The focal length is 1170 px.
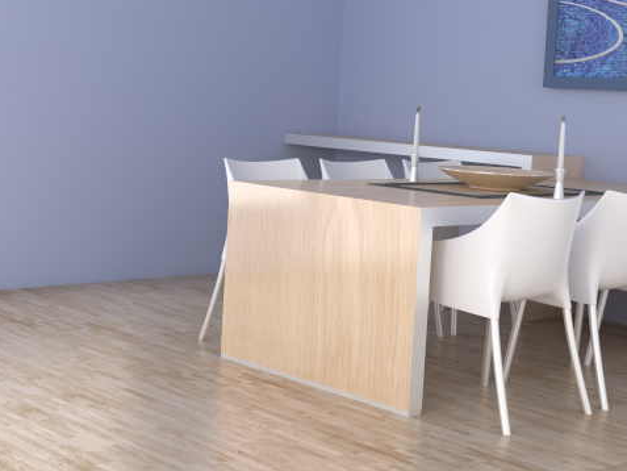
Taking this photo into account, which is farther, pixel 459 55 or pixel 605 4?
pixel 459 55

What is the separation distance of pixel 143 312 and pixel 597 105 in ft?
8.47

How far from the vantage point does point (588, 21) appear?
6084 mm

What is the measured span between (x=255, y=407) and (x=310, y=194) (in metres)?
0.82

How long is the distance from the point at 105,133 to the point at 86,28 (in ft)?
1.91

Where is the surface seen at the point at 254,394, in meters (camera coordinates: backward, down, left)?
(-4.23, 0.56, 0.21)

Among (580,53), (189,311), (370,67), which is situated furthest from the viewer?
(370,67)

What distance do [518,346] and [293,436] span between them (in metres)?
1.91

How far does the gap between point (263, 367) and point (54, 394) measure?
2.91 feet

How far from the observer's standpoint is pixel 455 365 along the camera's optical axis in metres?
4.92

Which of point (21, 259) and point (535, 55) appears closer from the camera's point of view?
point (21, 259)

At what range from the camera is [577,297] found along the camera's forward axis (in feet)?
14.6

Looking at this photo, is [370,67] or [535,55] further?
[370,67]

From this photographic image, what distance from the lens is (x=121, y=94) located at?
20.7 ft

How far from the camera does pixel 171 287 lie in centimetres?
634

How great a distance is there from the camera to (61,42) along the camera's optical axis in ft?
19.7

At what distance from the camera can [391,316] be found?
13.4ft

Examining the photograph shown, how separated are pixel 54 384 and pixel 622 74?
3351 mm

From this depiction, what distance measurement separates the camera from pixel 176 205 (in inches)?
263

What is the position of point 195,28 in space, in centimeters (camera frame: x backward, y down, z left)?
(-660, -119, 68)

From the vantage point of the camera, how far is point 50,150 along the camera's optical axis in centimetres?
604

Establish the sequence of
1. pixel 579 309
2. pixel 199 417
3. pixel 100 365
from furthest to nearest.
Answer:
pixel 579 309, pixel 100 365, pixel 199 417

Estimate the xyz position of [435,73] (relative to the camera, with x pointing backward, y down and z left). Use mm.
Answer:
(-6908, -963, -725)
